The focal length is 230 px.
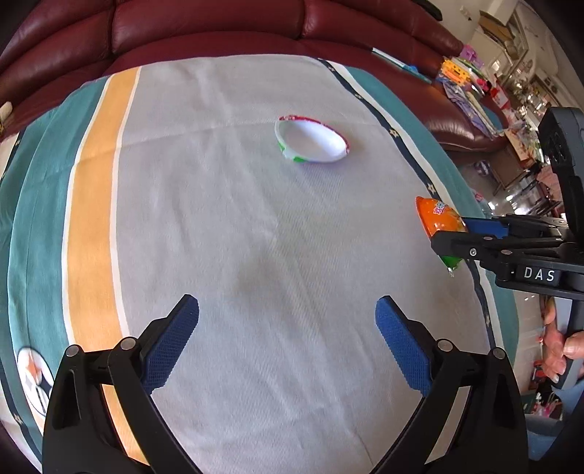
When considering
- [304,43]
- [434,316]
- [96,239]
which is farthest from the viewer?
[304,43]

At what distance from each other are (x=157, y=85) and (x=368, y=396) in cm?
39.6

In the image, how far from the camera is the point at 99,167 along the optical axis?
0.145m

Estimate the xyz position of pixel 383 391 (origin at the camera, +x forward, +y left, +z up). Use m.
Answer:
(0.123, -0.070, -0.113)

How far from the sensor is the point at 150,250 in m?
0.132

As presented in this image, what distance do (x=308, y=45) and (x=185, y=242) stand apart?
89.2 centimetres

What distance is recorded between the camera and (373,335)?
0.141 meters

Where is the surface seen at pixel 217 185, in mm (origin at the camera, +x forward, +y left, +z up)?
(164, 53, 39)

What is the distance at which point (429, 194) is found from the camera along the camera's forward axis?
8.75 inches

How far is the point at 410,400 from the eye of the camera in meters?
0.122

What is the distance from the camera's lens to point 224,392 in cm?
10.6

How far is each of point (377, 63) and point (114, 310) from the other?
994mm

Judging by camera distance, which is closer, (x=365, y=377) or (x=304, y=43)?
(x=365, y=377)

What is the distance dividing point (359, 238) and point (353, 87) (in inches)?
11.20

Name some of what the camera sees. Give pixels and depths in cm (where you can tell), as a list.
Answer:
- dark red sofa [219,26]
- white egg-shaped half shell [312,140]: 19.4 cm

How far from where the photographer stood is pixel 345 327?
14.0 centimetres

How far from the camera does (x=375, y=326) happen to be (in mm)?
144
